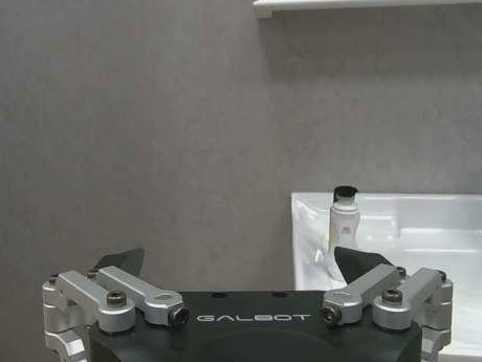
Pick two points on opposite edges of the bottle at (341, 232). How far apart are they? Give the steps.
True size ~ 3.8 cm
Opposite edges: (329, 232), (355, 234)
Size in the image = sqrt((355 - 329)**2 + (234 - 232)**2) = 26 px
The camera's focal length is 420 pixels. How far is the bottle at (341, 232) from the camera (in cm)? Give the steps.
Depth = focal length * true size / size in the image = 420 * 3.8 / 26 = 61.4 cm
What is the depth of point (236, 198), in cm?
90.5
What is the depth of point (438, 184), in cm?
84.3
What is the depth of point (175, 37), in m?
0.85
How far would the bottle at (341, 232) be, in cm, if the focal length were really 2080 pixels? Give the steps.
Depth = focal length * true size / size in the image = 2080 * 3.8 / 26 = 304.0 cm
